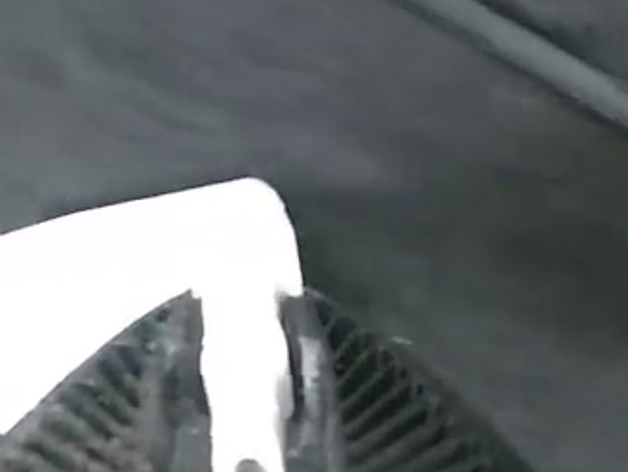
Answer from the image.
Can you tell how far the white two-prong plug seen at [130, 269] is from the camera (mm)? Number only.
132
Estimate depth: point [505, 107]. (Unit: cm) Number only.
12
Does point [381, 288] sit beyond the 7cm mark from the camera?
yes
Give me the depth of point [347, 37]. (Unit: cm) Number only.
12
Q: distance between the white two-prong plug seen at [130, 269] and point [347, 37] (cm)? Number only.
5
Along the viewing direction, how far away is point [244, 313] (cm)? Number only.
13
